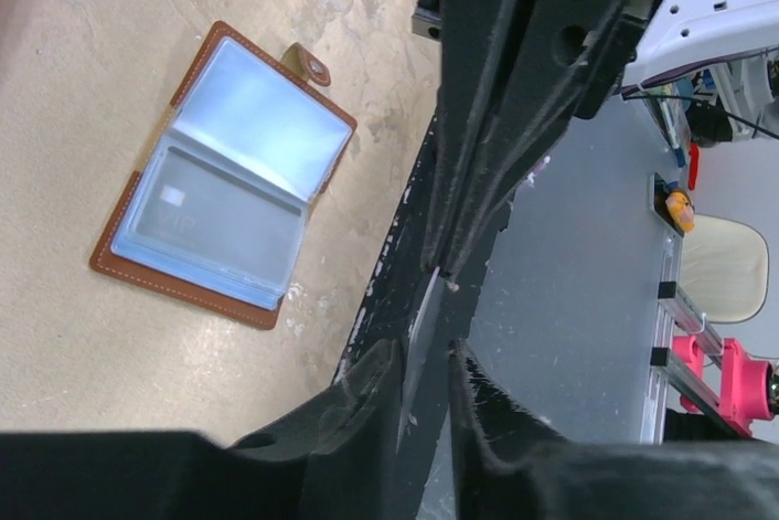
For lining up with the card holder at pixel x=300, y=69, which lateral direction is correct for the gripper? -> left
Which direction, right or left, takes the gripper closer to the wallet? -> left
Moving the gripper 110 millimeters ahead, are its fingertips left short of the wallet? -> yes
